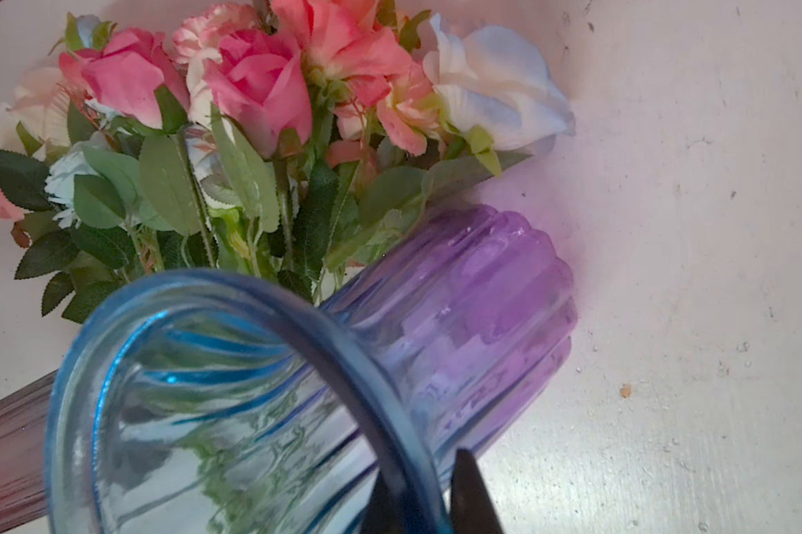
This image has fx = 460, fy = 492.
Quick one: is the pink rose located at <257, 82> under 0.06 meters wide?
Yep.
